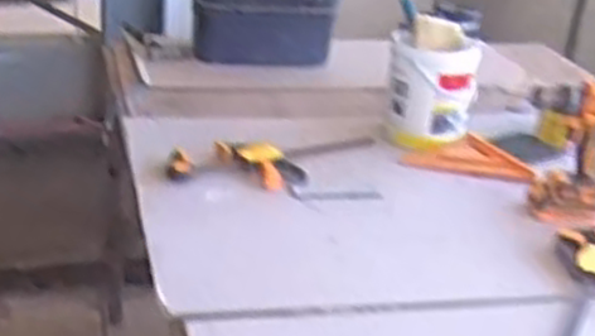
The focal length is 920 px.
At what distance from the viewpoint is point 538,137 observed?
5.994 feet

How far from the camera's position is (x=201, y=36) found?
7.102 ft

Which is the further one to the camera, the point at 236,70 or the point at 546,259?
the point at 236,70

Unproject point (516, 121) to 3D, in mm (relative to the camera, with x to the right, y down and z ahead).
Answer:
(439, -93, 1880)

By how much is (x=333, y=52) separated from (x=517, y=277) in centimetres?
101.9

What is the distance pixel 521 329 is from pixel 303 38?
1.116 m

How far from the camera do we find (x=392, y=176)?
1.684 m

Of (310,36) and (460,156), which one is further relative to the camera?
(310,36)

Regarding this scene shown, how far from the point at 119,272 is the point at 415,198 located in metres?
1.248

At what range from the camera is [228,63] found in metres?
2.215

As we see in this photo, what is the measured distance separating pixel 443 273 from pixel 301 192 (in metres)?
0.305

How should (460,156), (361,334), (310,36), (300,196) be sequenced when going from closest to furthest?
(361,334) < (300,196) < (460,156) < (310,36)

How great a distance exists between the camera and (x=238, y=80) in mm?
2165

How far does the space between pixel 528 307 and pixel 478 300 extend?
0.070 m

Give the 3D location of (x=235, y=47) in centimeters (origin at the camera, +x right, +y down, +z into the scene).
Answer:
(-15.0, -28.8, 218.2)

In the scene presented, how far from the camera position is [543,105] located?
1518 millimetres

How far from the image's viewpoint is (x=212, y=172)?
160.5 cm

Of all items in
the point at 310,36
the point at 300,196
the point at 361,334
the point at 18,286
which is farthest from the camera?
the point at 18,286

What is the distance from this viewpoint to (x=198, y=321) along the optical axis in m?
1.230

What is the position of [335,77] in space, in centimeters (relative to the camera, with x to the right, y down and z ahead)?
(9.1, -21.6, 220.5)

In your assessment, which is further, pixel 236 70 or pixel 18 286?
pixel 18 286

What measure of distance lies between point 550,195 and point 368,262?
0.371 m

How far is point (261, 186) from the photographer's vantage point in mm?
1595
